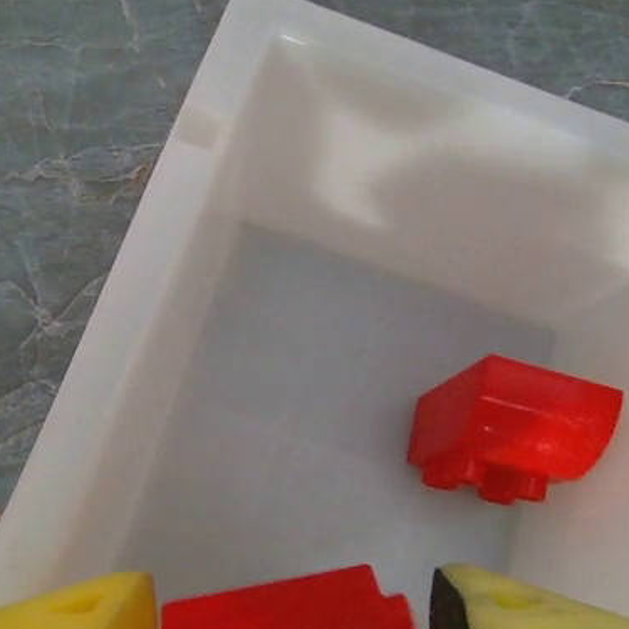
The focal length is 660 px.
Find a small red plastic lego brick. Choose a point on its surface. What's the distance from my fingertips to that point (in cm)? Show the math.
Where the fingertips would meet: pixel (286, 603), depth ≈ 9.4 cm
Small red plastic lego brick: pixel (509, 425), depth ≈ 14.4 cm
Forward = object depth - fingertip depth = 14.4 - 9.4 = 5.0 cm
Right of the fingertips ≈ 4.9 cm
Down from the fingertips ≈ -2.0 cm
Straight-line distance = √(forward² + right² + down²) = √(5.0² + 4.9² + (-2.0)²) = 7.3 cm
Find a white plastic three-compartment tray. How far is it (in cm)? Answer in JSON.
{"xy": [374, 213], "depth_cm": 16.8}
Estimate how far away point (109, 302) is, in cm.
10.5
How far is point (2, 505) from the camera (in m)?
0.17
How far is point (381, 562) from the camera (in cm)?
17.4
